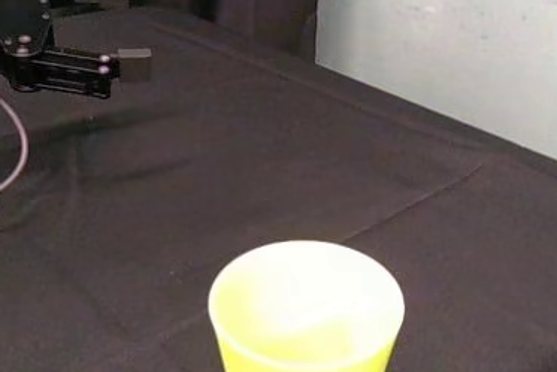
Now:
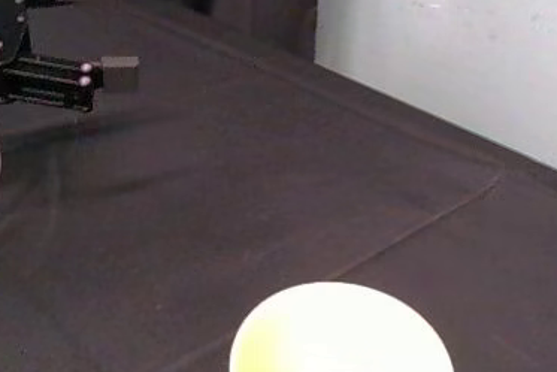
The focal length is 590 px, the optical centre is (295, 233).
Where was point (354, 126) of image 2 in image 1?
[351, 118]
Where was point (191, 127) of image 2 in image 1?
[199, 121]
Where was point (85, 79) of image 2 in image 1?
[104, 69]
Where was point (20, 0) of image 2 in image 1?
[44, 1]
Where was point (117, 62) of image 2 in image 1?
[131, 53]
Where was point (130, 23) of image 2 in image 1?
[139, 30]
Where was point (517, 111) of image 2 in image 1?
[510, 107]
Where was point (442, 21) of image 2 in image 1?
[437, 24]
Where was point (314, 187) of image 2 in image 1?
[312, 171]
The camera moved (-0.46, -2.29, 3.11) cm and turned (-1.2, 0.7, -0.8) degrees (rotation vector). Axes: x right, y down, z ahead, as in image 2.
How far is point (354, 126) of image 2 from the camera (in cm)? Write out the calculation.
In image 1: (351, 118)
Lens distortion: small
Without the rotation = (351, 118) rotated by (1.2, -0.7, 0.8) degrees = (346, 106)
Shift in y = 106 - 126 = -20 px
Pixels from centre = 106 - 233 = -127 px
Depth = (focal length × move down - pixels from centre × move ahead) / shift = (590 × (-2.29) - (-127) × 3.11) / (-20) = (-1351.1 - (-394.97)) / (-20) = -956.13 / (-20) = 47.8 cm
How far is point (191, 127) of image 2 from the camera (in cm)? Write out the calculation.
In image 1: (199, 121)
Lens distortion: small
Without the rotation = (199, 121) rotated by (1.2, -0.7, 0.8) degrees = (193, 107)
Shift in y = 107 - 127 = -20 px
Pixels from centre = 107 - 233 = -126 px
Depth = (focal length × move down - pixels from centre × move ahead) / shift = (590 × (-2.29) - (-126) × 3.11) / (-20) = (-1351.1 - (-391.86)) / (-20) = -959.24 / (-20) = 48.0 cm
